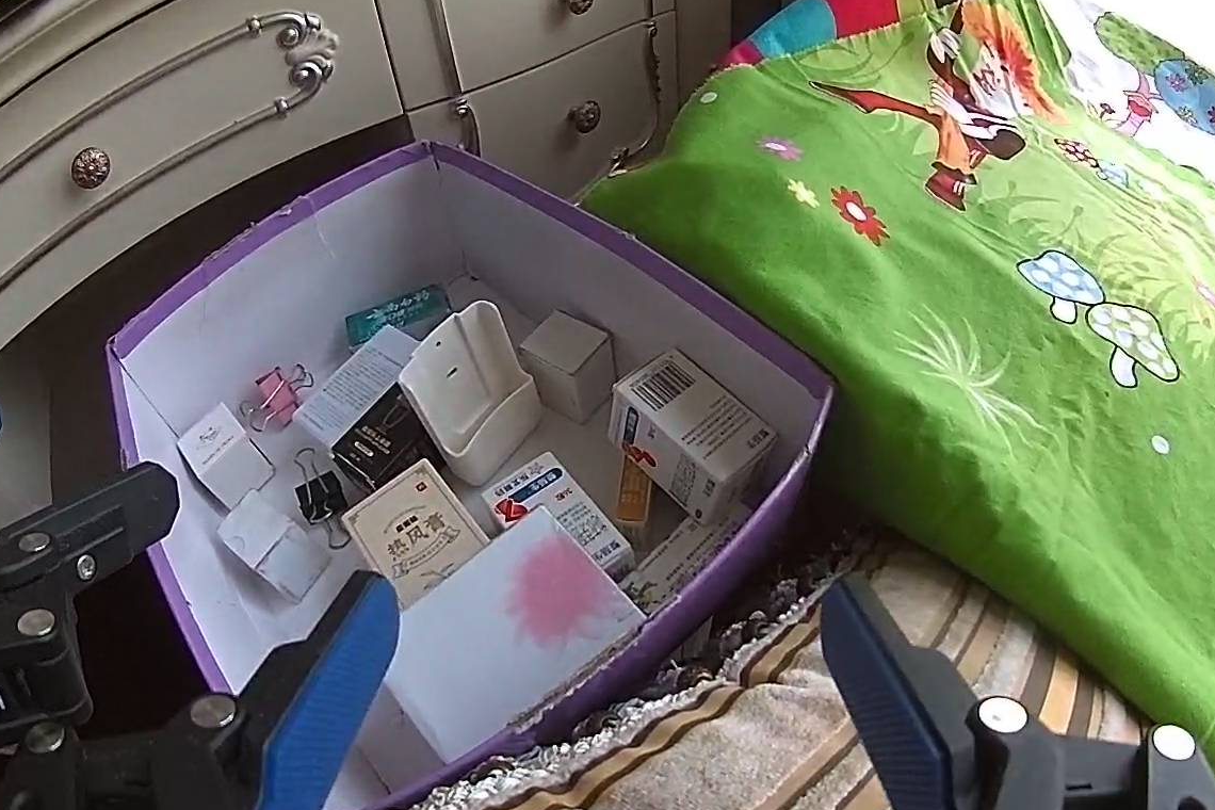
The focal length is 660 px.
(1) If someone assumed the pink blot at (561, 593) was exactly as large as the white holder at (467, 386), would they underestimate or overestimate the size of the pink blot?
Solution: overestimate
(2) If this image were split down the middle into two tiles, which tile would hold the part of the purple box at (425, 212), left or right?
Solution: left
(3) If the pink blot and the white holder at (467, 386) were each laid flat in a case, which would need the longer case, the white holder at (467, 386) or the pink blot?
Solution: the white holder
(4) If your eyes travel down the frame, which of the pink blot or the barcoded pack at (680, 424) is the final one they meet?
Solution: the pink blot
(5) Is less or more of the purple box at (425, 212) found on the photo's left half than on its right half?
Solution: more
